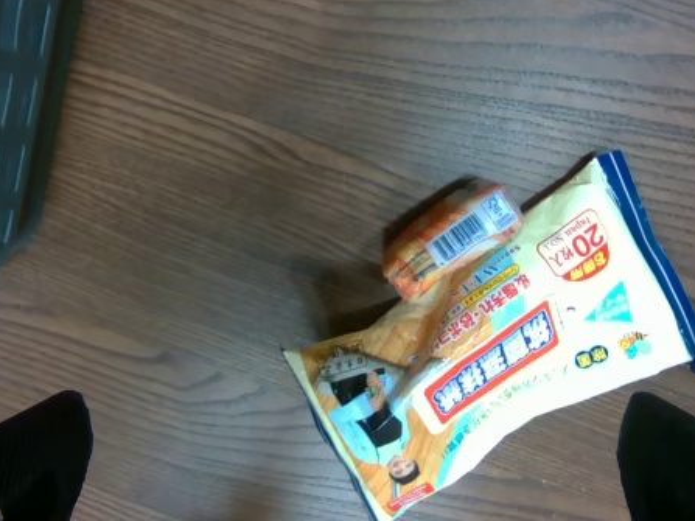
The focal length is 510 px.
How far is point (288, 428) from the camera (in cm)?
33.8
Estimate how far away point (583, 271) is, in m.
0.276
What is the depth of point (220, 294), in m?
0.323
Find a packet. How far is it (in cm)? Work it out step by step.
Position in the image: (555, 319)
Edges: (320, 427), (661, 252)
Size in pixels = √((661 − 320)² + (427 − 252)²) = 383 px
True size ≈ 21.8 cm
Distance = focal length × true size ÷ size in pixels = 510 × 21.8 ÷ 383 = 29.0 cm
